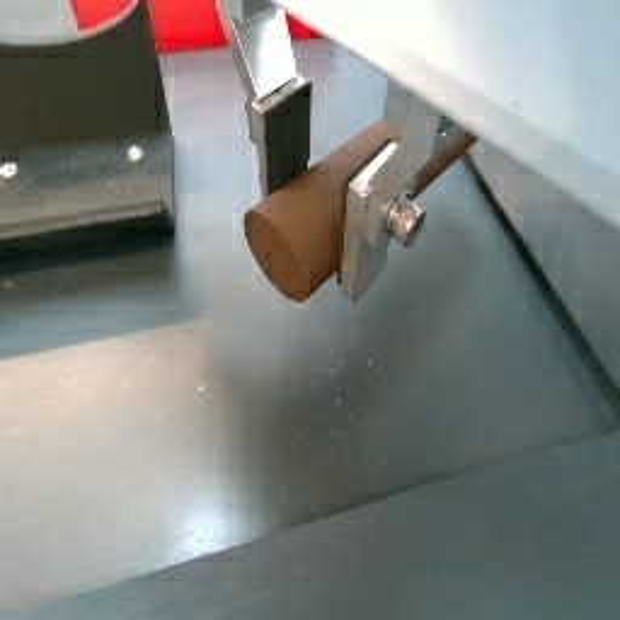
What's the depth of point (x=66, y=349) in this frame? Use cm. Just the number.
18.8
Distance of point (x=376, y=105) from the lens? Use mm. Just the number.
309
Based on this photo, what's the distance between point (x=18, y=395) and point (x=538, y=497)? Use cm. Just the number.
22.5
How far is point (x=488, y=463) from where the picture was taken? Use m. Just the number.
0.169
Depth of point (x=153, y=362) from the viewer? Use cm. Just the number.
18.7
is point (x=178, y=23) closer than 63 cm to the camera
Yes
